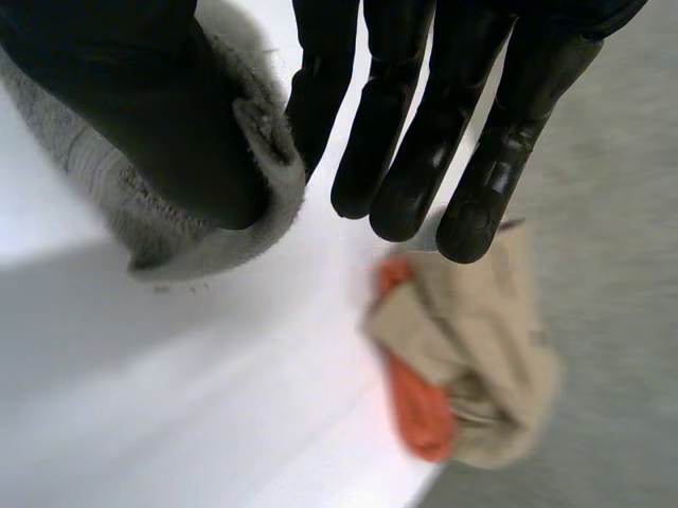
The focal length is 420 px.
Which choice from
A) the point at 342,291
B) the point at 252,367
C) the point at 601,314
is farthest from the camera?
the point at 601,314

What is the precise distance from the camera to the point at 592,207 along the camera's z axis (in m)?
0.644

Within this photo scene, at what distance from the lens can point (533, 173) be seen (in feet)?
2.242

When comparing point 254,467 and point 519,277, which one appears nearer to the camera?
point 254,467

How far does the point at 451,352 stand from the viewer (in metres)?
0.359

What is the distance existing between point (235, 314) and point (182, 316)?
0.042m

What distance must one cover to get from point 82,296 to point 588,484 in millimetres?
924

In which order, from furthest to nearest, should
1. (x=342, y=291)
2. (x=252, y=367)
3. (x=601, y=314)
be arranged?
(x=601, y=314) → (x=342, y=291) → (x=252, y=367)

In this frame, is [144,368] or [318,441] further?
[318,441]

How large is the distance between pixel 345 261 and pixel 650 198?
1.588 feet

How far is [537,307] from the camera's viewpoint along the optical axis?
0.743 meters

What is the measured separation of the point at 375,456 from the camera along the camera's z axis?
38.4 cm

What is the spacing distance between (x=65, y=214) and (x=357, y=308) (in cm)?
25.9

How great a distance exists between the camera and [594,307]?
2.245ft

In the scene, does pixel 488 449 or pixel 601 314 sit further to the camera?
pixel 601 314

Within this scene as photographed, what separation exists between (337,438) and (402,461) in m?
0.091

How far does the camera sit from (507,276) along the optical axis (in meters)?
0.360

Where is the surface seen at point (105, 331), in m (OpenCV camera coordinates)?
(-0.142, 0.050, 0.256)

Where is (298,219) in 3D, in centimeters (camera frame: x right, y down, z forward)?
(-3.4, -2.9, 38.7)

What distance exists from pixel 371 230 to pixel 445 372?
16.7 centimetres

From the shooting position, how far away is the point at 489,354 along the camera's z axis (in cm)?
34.1

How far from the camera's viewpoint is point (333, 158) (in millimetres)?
441

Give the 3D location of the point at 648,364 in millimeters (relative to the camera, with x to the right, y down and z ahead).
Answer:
(499, 182, 658)
